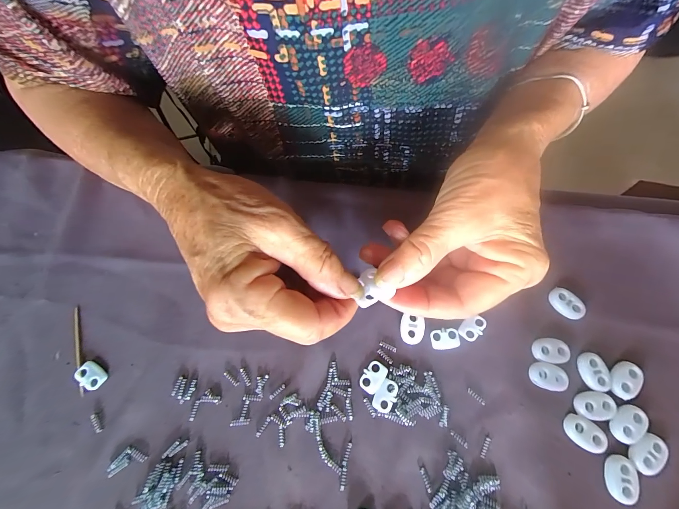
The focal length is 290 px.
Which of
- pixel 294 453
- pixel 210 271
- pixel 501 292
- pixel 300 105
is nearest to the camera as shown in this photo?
pixel 210 271

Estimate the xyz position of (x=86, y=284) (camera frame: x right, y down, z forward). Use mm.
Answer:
(-183, 22, 212)

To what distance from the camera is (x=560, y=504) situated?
163 mm

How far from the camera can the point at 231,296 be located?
0.125 meters

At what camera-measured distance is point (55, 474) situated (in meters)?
0.173

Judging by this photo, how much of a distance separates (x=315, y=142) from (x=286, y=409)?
19.1cm

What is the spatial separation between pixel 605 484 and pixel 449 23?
0.266 m

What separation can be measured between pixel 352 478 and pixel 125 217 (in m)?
0.245

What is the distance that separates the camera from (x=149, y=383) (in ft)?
0.616

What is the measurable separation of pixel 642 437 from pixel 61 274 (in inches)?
15.20

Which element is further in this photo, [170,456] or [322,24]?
[170,456]

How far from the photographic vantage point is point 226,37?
17.7 centimetres

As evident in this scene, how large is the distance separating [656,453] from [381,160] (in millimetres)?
250

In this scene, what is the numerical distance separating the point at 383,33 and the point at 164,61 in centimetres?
15.2

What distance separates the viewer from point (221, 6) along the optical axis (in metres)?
0.159

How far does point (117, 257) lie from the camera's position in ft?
0.714

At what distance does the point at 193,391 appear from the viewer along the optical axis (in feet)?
0.611

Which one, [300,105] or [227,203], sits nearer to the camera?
[227,203]

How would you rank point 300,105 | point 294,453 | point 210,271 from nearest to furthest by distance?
point 210,271, point 294,453, point 300,105

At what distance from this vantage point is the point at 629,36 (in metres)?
0.186

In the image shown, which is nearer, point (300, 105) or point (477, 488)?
point (477, 488)

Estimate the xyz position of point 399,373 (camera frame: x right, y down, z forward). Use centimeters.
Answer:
(3.8, 7.6, 18.5)

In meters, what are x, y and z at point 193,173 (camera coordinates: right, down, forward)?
(-0.073, -0.041, 0.147)
